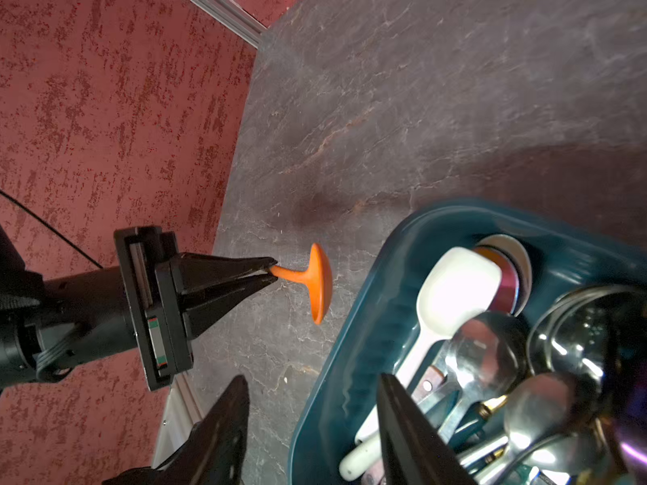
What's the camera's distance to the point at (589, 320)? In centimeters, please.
Approx. 13 cm.
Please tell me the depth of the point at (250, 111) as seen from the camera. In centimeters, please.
Approx. 56 cm.
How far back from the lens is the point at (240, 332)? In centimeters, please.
Approx. 44 cm.
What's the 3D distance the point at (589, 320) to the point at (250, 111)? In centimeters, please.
Approx. 59 cm.
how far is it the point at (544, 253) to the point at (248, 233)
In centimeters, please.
Approx. 41 cm.
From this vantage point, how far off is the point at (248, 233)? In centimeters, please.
Approx. 47 cm.
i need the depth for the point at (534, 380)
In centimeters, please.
Approx. 15 cm.
